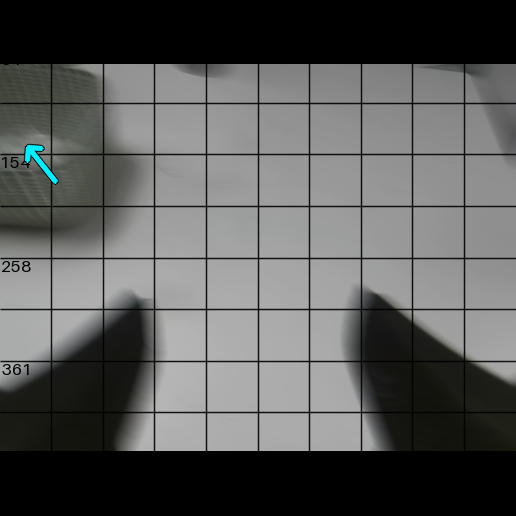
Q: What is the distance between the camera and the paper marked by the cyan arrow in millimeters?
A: 415 millimeters
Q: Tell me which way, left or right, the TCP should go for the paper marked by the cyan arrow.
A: left
